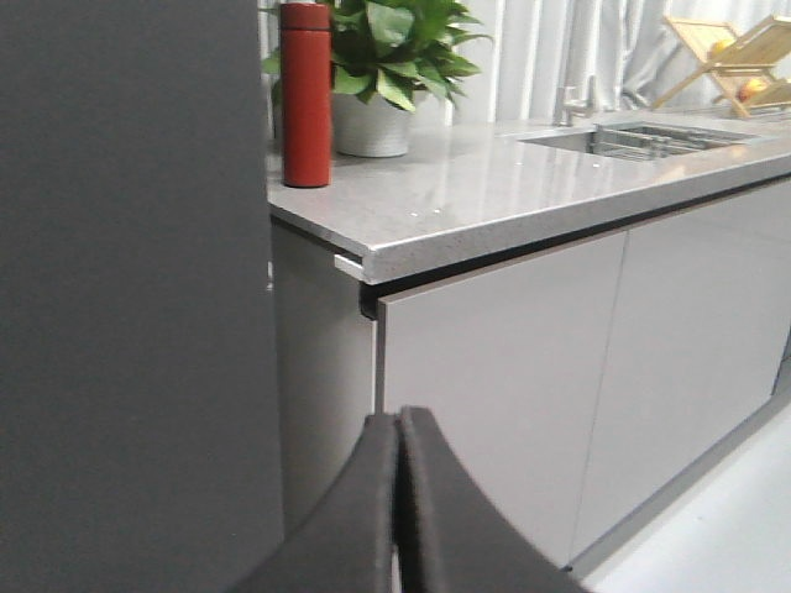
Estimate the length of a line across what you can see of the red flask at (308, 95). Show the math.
Actual span: about 6.7 cm
Edges: (282, 95), (330, 95)
Span in pixels = 330 - 282 = 48 px
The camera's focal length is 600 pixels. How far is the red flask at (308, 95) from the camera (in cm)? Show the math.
Depth = focal length * actual span / span in pixels = 600 * 6.7 / 48 = 83.8 cm
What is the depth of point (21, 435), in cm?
43.8
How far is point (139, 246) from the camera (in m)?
0.46
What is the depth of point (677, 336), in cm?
126.3
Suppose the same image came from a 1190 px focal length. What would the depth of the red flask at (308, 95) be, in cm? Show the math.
Depth = focal length * actual span / span in pixels = 1190 * 6.7 / 48 = 166.1 cm
